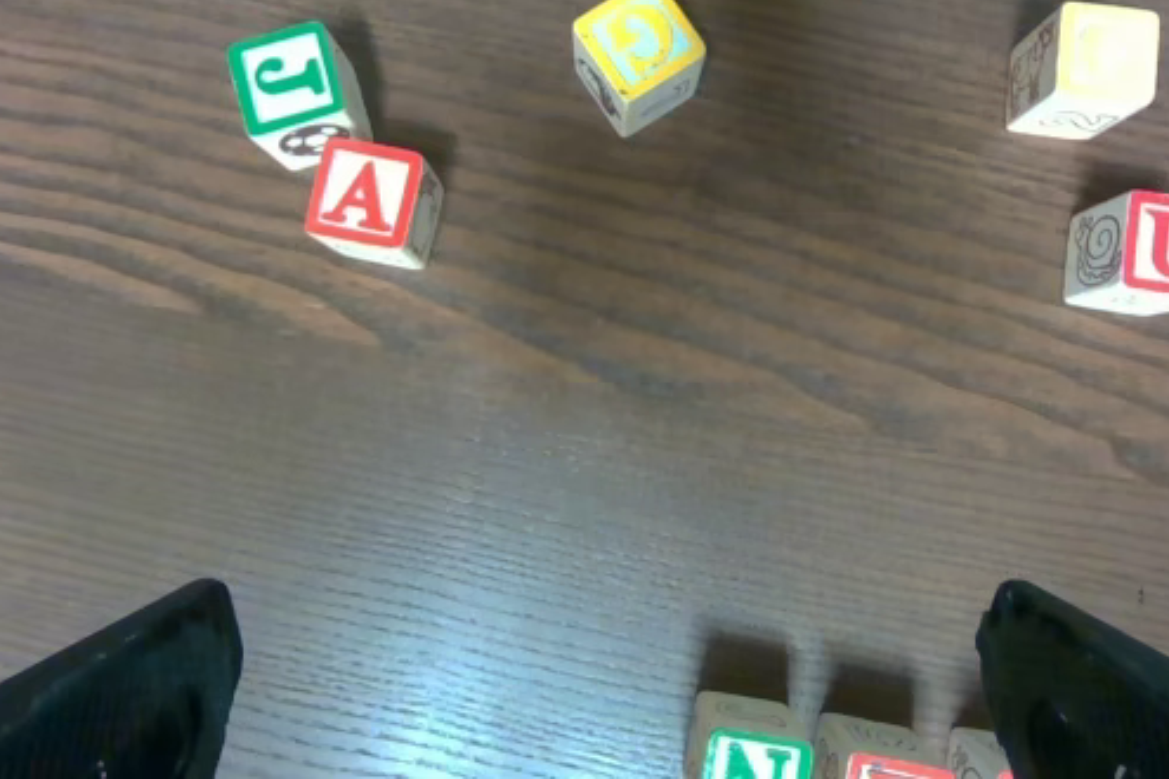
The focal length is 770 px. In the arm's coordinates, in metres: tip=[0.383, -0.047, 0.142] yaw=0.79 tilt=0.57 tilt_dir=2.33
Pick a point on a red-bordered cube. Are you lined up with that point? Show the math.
Red-bordered cube: pixel (379, 192)
Spot straight below the gripper: (587, 512)
Gap right in the picture ≈ -0.062 m
Gap up in the picture ≈ 0.094 m
Picture right, in the arm's axes = (cos(yaw), sin(yaw)) = (cos(0.79), sin(0.79)) = (0.704, 0.710)
Picture up, in the arm's axes = (-sin(yaw), cos(yaw)) = (-0.710, 0.704)
Move = gap right · picture right + gap up · picture up = -0.062 · (0.704, 0.710) + 0.094 · (-0.710, 0.704) = (-0.110, 0.022) m
Goal = tip + move = (0.383, -0.047) + (-0.110, 0.022) = (0.273, -0.025) m
Length of the move = √((-0.110)² + 0.022²) = 0.112 m
Lined up (within 0.02 m)? 0.112 ≥ 0.02, so no
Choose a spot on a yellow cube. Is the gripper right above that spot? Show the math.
Yellow cube: pixel (1087, 57)
Spot straight below the gripper: (587, 512)
Gap right in the picture ≈ 0.146 m
Gap up in the picture ≈ 0.138 m
Picture right, in the arm's axes = (cos(yaw), sin(yaw)) = (cos(0.79), sin(0.79)) = (0.704, 0.710)
Picture up, in the arm's axes = (-sin(yaw), cos(yaw)) = (-0.710, 0.704)
Move = gap right · picture right + gap up · picture up = 0.146 · (0.704, 0.710) + 0.138 · (-0.710, 0.704) = (0.005, 0.201) m
Goal = tip + move = (0.383, -0.047) + (0.005, 0.201) = (0.388, 0.154) m
Length of the move = √(0.005² + 0.201²) = 0.201 m
Lined up (within 0.02 m)? 0.201 ≥ 0.02, so no
